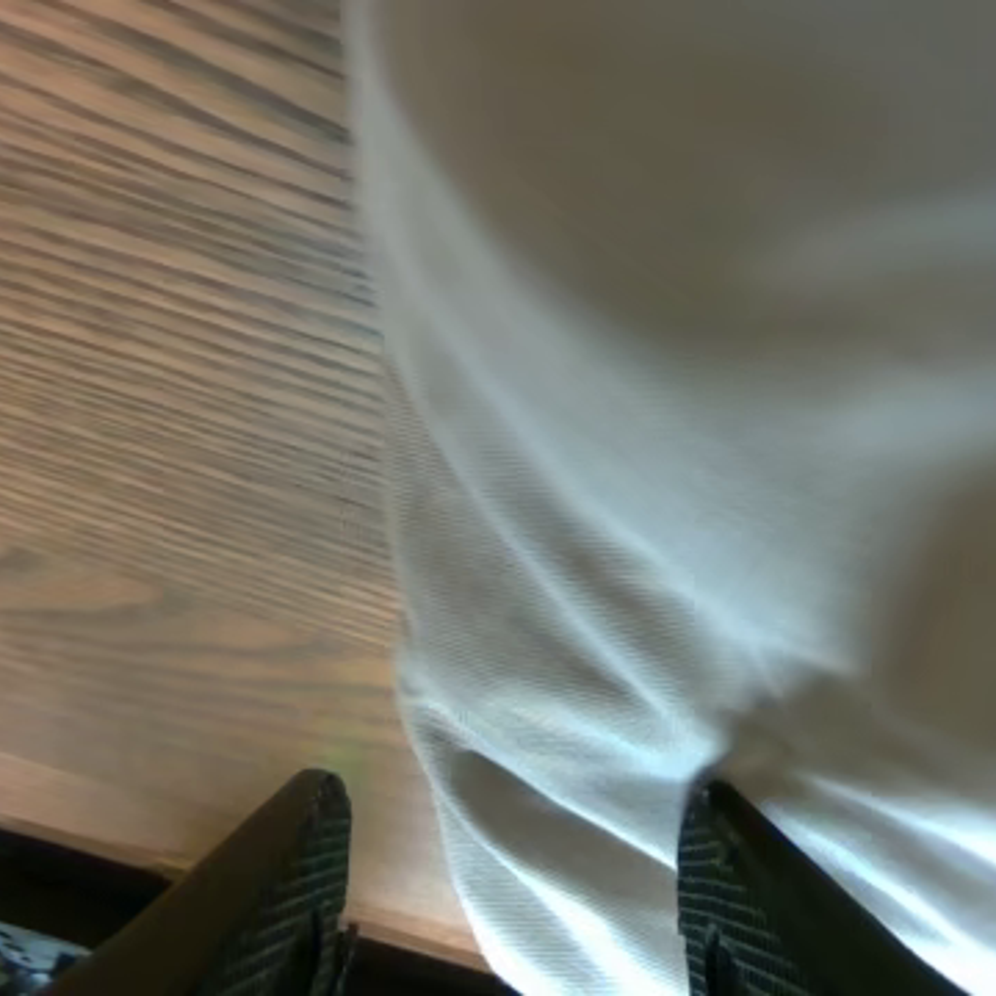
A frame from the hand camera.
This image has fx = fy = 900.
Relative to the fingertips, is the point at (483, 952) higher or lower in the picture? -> Lower.
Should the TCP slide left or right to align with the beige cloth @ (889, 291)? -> Right.
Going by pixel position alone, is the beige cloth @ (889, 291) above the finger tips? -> Yes.
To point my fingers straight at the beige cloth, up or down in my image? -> Up.
